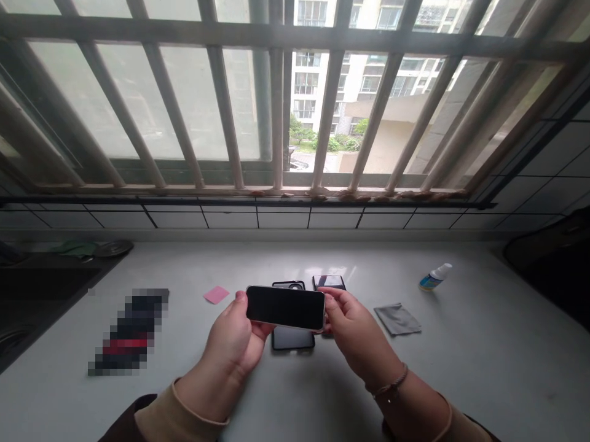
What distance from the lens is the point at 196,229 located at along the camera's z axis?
588 millimetres

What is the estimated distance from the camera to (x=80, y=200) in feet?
1.688

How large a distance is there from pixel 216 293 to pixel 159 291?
0.130 m

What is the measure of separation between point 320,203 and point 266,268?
282mm

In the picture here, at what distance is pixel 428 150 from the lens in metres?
0.684

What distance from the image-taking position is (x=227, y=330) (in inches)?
10.83

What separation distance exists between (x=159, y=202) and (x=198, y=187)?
0.120 m

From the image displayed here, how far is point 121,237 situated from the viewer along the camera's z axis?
1.899ft

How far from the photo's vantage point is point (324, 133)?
41.9 centimetres

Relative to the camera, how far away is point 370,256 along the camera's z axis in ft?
1.944

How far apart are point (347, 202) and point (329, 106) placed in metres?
0.286

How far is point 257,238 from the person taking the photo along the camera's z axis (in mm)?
604

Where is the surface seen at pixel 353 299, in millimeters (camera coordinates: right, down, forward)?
(96, 173, 327)

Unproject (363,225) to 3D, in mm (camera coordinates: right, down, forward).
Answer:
(211, 19, 617)

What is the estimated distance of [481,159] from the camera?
1.647 feet

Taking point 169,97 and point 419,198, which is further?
point 419,198

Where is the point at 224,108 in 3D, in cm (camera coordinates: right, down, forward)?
(-13.9, -29.6, 38.8)

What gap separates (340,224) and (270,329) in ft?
1.328

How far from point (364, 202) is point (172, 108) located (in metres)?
0.517
